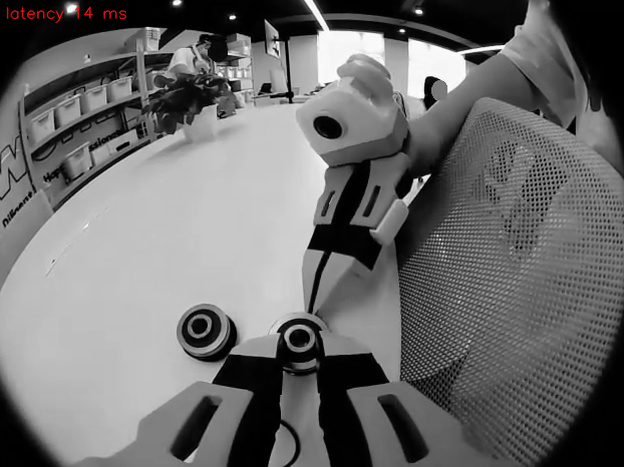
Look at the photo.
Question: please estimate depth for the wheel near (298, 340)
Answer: The camera is 4.9 in from the wheel near (298, 340).

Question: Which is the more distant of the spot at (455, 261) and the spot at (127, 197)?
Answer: Probably the spot at (127, 197).

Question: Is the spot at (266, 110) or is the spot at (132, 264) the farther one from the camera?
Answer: Probably the spot at (266, 110).

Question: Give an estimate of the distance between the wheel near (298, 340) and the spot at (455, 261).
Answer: ~5.8 in

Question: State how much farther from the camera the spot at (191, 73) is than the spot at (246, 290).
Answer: Close to 13.4 in.

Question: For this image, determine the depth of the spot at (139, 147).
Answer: I'd say 70.0 in.

